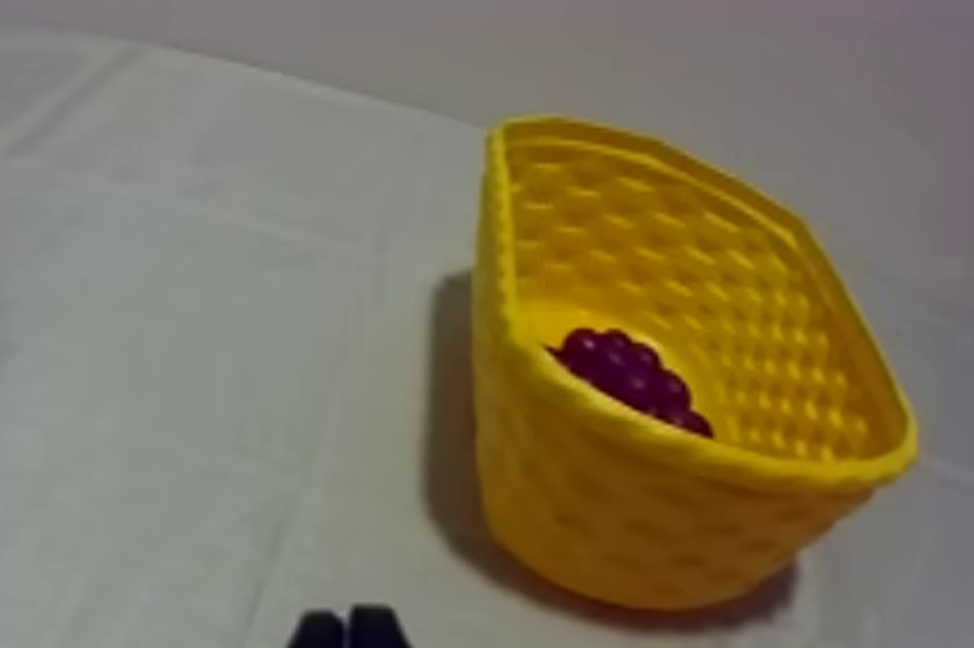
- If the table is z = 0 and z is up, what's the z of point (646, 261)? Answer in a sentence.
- Measured up from the table, point (646, 261) is at 0.047 m.
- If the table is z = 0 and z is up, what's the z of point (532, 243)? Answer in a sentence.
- Point (532, 243) is 0.040 m above the table.
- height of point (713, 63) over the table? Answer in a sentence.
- Measured up from the table, point (713, 63) is at 0.107 m.
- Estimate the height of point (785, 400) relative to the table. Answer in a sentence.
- Point (785, 400) is 0.051 m above the table.
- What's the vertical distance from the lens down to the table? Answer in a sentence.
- The lens's height over the table is 0.260 m.
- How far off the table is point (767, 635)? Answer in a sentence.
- Point (767, 635) is 0.000 m above the table.
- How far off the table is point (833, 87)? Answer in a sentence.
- Measured up from the table, point (833, 87) is at 0.128 m.
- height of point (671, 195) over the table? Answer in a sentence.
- Measured up from the table, point (671, 195) is at 0.084 m.
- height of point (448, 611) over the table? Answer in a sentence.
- Measured up from the table, point (448, 611) is at 0.000 m.
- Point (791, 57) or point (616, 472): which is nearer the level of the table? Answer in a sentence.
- The one that's lower is point (616, 472).
